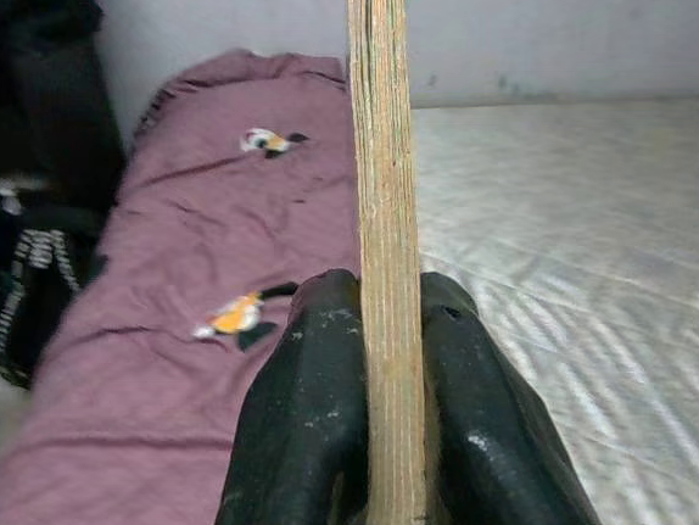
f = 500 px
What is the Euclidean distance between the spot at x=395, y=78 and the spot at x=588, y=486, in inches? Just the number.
18.6
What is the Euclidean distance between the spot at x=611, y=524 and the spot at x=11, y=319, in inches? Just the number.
38.5
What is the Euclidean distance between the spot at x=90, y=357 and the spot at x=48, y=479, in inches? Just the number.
5.9
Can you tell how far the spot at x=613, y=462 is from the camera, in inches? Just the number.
18.1
